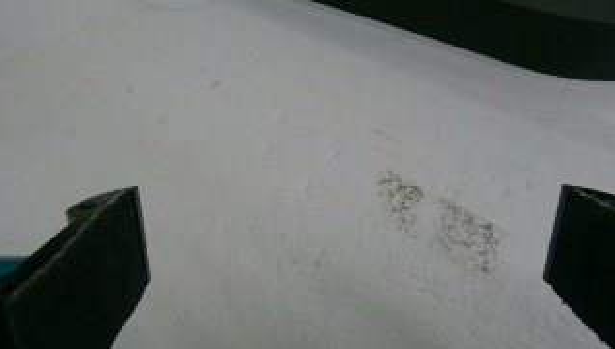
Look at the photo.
estimated depth of pixel [511, 291] (mm):
140
estimated depth of pixel [435, 66] (mm):
216
estimated depth of pixel [220, 148] (mm):
186
estimated depth of pixel [596, 284] (mm):
81
